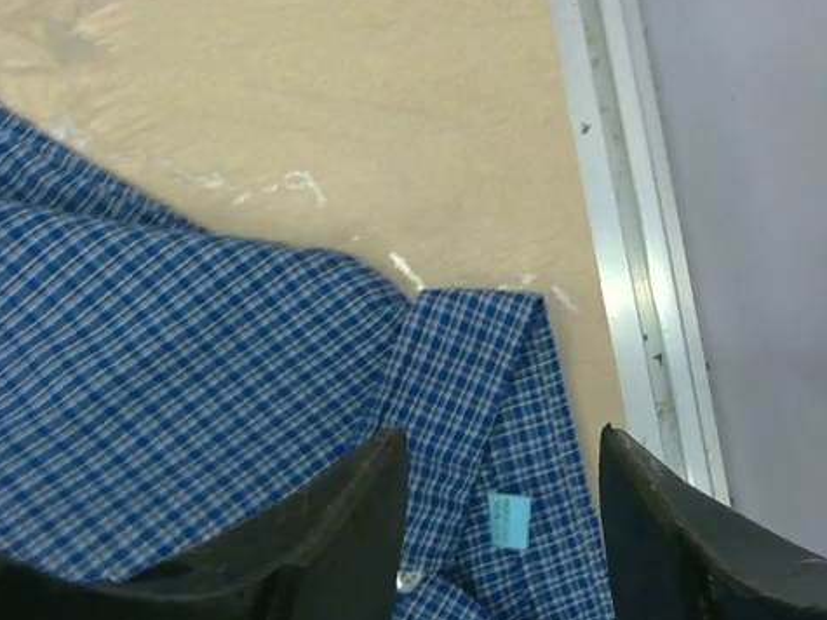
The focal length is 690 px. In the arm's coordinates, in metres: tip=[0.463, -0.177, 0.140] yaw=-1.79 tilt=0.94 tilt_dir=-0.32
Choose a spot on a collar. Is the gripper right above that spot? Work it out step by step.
Collar: pixel (474, 371)
Where the gripper would land: (467, 427)
Offset right in the image ≈ 0.003 m
Offset up in the image ≈ 0.020 m
Image right, in the arm's axes = (cos(yaw), sin(yaw)) = (cos(-1.79), sin(-1.79)) = (-0.217, -0.976)
Image up, in the arm's axes = (-sin(yaw), cos(yaw)) = (0.976, -0.217)
Move = offset right * image right + offset up * image up = 0.003 * (-0.217, -0.976) + 0.020 * (0.976, -0.217) = (0.019, -0.007) m
New position = tip + move = (0.463, -0.177) + (0.019, -0.007) = (0.482, -0.184) m
Length of the move = sqrt(0.019^2 + (-0.007)^2) = 0.02025 m
Lined up (within 0.02 m)? 0.02025 >= 0.02, so no
